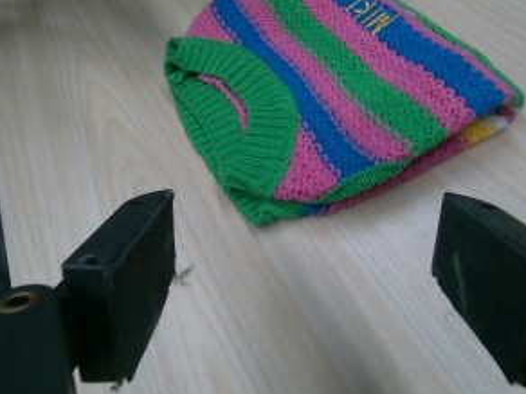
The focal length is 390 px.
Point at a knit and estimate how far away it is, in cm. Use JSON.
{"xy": [334, 96], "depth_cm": 18.3}
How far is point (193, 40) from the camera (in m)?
0.226
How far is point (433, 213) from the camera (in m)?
0.161
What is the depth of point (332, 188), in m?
0.154
